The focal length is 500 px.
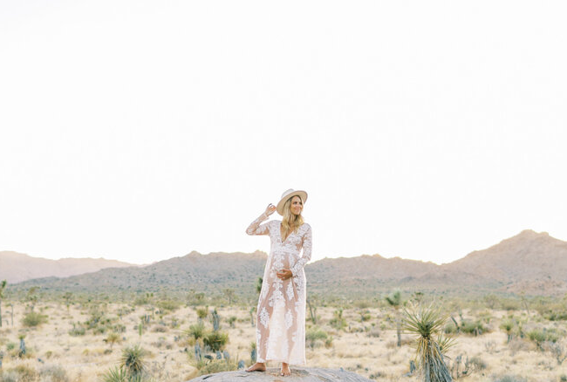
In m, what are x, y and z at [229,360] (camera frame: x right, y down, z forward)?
(-1.80, 5.64, 16.34)

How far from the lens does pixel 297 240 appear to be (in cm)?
644

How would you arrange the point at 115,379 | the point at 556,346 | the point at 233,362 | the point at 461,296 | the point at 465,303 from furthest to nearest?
1. the point at 461,296
2. the point at 465,303
3. the point at 556,346
4. the point at 233,362
5. the point at 115,379

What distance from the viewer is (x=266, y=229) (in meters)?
6.75

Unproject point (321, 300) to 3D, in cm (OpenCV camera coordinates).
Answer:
(401, 1202, 5465)

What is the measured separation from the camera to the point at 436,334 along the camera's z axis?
9.75 meters

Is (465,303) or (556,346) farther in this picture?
(465,303)

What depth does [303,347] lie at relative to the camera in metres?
6.29

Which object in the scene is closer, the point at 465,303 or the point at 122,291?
the point at 465,303

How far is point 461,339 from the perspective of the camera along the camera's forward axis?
90.1ft

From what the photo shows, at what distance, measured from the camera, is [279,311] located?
20.5 ft

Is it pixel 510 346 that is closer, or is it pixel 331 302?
pixel 510 346

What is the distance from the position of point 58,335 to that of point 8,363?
10137 millimetres

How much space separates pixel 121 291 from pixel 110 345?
5534 centimetres

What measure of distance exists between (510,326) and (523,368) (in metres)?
9.04

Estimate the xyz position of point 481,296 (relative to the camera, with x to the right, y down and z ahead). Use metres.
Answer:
(25.48, 13.92, 66.98)

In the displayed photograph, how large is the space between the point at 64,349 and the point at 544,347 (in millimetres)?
22319

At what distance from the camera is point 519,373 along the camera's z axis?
58.0 feet

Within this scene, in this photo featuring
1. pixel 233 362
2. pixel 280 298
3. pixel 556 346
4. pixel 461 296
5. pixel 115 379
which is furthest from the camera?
pixel 461 296

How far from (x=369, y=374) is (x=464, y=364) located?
13.8ft

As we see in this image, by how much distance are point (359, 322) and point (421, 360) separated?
28.4 meters

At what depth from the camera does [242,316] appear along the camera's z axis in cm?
3930

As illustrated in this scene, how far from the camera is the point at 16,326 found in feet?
107
